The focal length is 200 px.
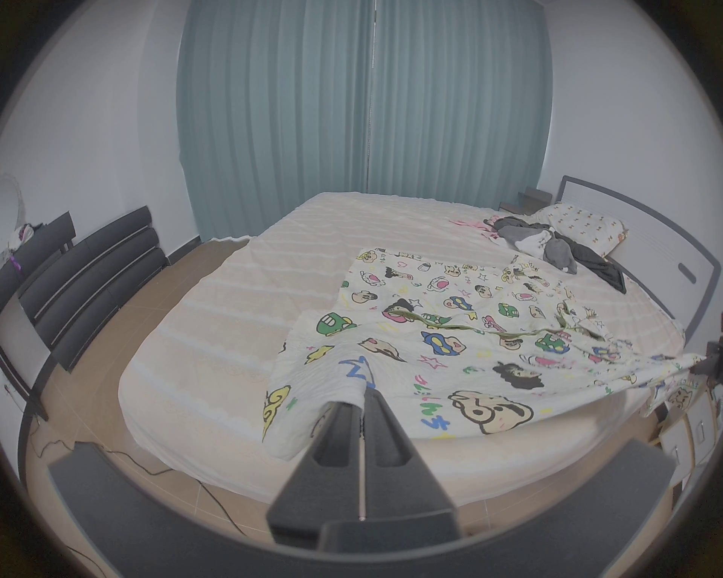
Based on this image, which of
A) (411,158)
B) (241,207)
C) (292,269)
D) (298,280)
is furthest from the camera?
(241,207)

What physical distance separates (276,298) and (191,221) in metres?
1.985

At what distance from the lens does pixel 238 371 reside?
20.7cm

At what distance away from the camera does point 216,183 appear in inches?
53.20

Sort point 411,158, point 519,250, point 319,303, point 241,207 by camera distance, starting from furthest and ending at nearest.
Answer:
point 241,207
point 411,158
point 519,250
point 319,303

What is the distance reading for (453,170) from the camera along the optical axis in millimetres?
1364

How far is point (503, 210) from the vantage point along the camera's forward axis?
5.044 ft

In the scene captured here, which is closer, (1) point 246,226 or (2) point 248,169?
(2) point 248,169

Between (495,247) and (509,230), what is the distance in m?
0.109

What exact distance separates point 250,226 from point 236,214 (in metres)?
0.177

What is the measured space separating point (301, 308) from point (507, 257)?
2.008 feet

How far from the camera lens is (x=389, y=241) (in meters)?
0.563

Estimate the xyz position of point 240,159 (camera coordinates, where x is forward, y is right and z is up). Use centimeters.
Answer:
(127.2, -98.6, 107.1)

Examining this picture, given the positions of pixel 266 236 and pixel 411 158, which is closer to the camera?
pixel 266 236

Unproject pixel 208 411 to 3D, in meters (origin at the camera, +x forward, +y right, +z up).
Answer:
(0.160, -0.168, -0.136)

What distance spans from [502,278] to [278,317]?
0.485 m

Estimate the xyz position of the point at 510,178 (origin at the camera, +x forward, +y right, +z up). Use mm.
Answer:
(1386, 1400, 1031)

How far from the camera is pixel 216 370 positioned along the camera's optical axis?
0.664ft

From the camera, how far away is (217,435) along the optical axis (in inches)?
5.66

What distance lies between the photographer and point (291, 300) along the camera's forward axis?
32.7 centimetres

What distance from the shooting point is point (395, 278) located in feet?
1.283

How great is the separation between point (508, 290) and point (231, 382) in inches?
20.74

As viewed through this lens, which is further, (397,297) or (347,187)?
(347,187)
